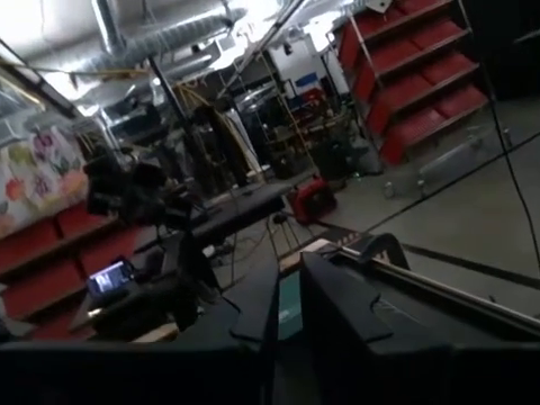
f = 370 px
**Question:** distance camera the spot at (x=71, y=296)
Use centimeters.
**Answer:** 242cm

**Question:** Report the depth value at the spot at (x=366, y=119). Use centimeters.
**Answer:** 387cm

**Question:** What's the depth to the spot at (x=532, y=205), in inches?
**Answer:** 97in

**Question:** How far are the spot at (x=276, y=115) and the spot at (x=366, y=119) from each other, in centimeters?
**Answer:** 160cm

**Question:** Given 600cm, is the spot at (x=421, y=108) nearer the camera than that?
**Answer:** yes

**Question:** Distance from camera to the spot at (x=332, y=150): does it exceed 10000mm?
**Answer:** no

